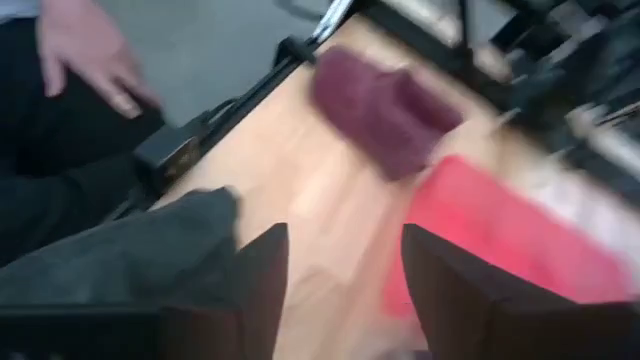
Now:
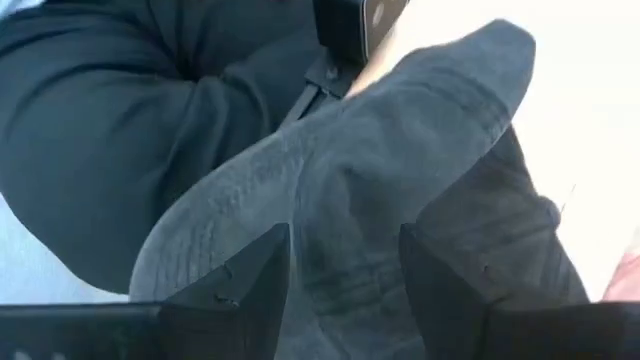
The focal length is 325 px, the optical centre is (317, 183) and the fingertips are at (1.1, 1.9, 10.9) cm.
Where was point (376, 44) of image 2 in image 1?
[172, 182]
